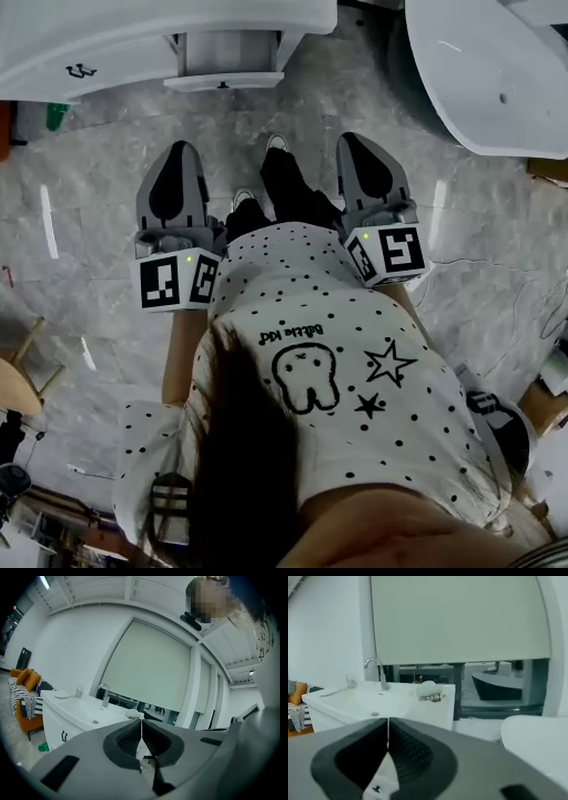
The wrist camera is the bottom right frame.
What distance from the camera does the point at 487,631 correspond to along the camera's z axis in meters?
0.826

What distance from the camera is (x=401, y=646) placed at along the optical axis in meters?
0.998

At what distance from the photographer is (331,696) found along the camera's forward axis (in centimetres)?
72.6

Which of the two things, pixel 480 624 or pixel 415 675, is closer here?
pixel 480 624

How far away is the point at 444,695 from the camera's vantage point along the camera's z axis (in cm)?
78.1

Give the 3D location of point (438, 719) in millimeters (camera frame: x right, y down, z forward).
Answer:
(46, 131, 525)

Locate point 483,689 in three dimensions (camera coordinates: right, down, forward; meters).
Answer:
(0.701, 0.039, 1.584)

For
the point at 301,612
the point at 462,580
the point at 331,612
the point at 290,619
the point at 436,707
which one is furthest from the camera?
the point at 290,619

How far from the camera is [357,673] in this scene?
991mm

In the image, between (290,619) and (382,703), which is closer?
(382,703)

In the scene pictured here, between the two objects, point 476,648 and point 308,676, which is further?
point 308,676

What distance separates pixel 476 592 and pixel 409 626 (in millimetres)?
605

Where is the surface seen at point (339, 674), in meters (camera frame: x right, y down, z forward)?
(-0.954, -0.104, 1.064)

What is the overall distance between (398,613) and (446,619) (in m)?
0.434

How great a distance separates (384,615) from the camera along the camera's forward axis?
936 millimetres

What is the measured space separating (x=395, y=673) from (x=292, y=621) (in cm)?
243.2

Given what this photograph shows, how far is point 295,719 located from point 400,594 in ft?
5.137

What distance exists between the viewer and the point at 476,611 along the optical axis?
79.1 cm

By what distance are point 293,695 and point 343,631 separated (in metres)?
1.445

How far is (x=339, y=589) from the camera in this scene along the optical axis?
75.0 centimetres

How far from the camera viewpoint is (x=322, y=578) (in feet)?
2.363

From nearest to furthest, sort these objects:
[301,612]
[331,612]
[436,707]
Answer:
[436,707] → [331,612] → [301,612]

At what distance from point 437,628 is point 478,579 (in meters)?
0.518
